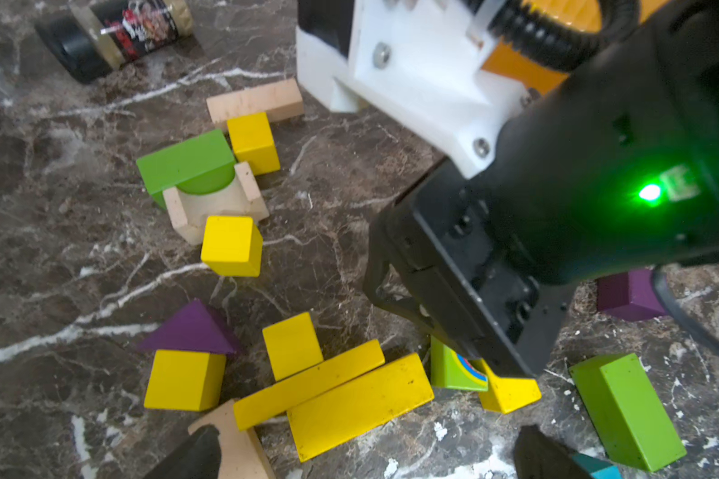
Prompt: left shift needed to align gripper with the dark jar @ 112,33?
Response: yes

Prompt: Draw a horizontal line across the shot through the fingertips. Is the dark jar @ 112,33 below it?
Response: no

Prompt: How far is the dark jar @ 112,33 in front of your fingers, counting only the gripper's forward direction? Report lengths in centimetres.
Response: 23.0 cm

